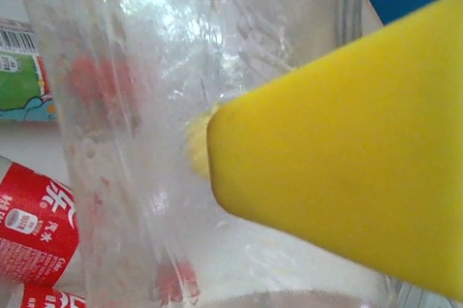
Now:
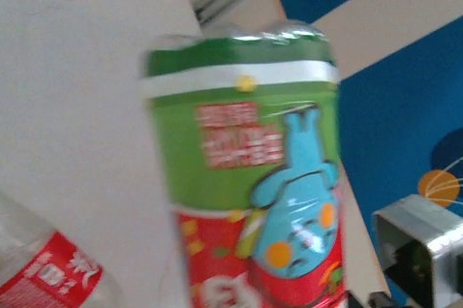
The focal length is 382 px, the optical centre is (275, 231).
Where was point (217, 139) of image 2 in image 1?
moved
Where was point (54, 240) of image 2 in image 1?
[10, 178]
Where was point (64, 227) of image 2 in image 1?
[43, 160]
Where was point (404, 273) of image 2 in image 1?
moved
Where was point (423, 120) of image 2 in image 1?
out of view
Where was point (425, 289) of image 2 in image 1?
moved
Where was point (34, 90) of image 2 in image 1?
out of view
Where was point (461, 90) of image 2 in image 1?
out of view
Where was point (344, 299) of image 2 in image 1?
moved
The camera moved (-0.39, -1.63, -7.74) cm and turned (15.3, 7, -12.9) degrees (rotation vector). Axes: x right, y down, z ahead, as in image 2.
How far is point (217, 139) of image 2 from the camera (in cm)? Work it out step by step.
In image 1: it moved, so can't triangulate
Depth ≈ 10.9 cm
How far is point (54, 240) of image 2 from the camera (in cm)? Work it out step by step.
In image 1: (10, 178)
Lens distortion: small
With the camera's turn undone = (10, 178) rotated by (-15.3, -7, 12.9) degrees = (-49, 212)
Parallax in x = -49 − 54 = -103 px
Pixels from centre = -49 − 275 = -324 px
Depth = (focal length × move right − pixels from centre × move ahead) ÷ parallax = (382 × (-0.39) − (-324) × (-7.74)) ÷ (-103) = (-148.98 − 2507.76) ÷ (-103) = -2656.74 ÷ (-103) = 25.8 cm
